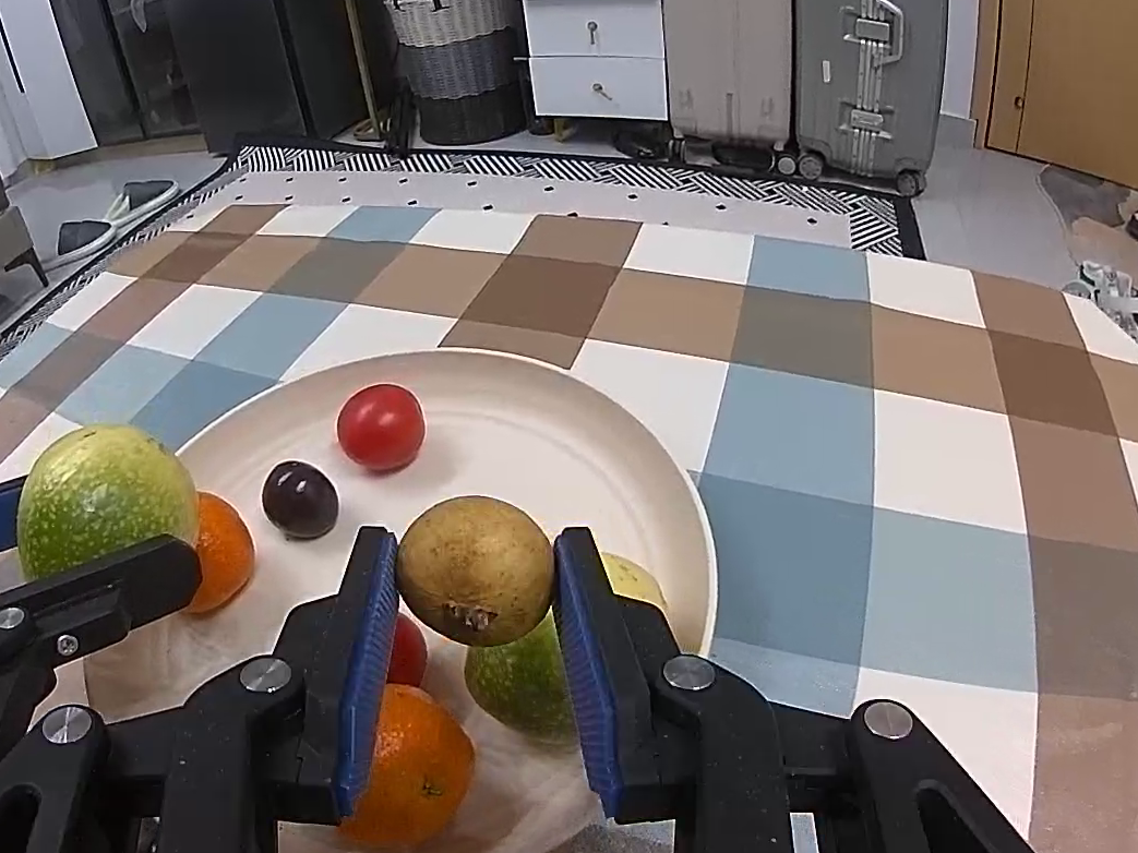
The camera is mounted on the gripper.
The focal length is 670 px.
Operator: Edge to edge, how wide is the dark plum near (300, 499)? Reply in plain English.
Robot: 32 millimeters or so.
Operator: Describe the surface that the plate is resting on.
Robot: The plate is on a table covered with a checked cloth in blue, brown and white.
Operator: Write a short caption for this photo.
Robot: Robot gripper holding produce above a plate
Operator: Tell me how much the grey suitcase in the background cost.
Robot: Can't tell from the photo.
Operator: Any idea how wide the red tomato near (380, 424) is? Reply in plain English.
Robot: My estimate is 36 millimeters.
